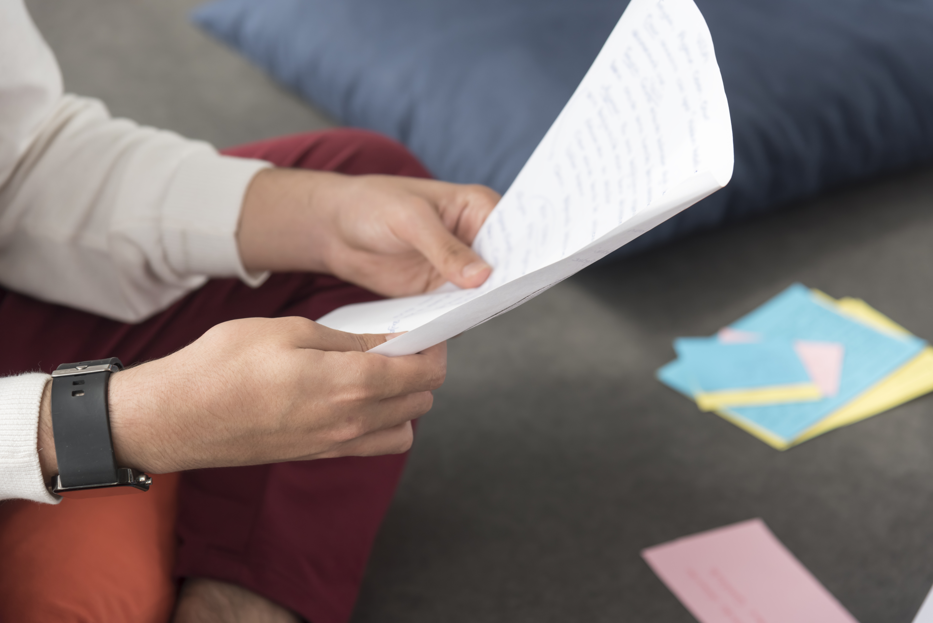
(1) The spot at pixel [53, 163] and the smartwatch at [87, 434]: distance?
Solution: 21.6 centimetres.
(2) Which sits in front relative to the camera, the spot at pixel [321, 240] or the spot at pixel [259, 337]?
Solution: The spot at pixel [259, 337].
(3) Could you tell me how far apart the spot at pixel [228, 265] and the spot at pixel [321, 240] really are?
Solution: 5.6 centimetres.
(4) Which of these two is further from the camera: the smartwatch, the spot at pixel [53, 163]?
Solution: The spot at pixel [53, 163].
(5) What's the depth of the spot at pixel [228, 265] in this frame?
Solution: 64.1 centimetres.
